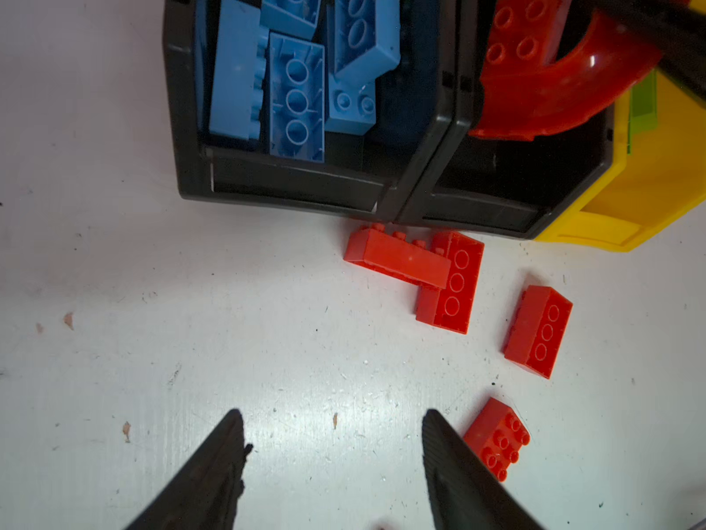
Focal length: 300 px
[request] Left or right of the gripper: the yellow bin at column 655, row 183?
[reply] right
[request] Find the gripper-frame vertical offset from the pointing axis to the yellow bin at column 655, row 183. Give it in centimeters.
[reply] up: 2.9
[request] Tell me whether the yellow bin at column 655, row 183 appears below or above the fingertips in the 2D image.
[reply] above
